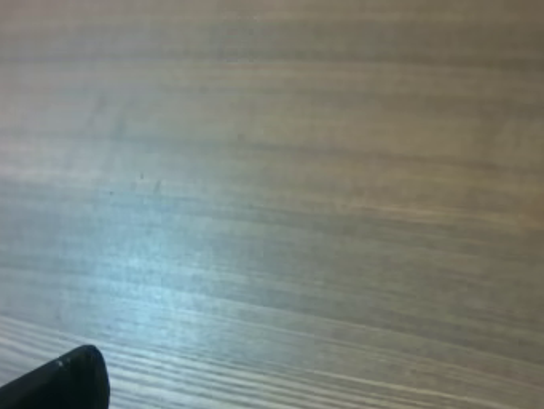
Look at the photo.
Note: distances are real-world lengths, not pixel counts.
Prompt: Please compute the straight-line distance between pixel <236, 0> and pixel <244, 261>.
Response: Roughly 297 millimeters in a straight line.

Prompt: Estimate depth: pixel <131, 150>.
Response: 500 millimeters.

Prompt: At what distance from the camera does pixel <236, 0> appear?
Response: The depth is 554 millimeters.

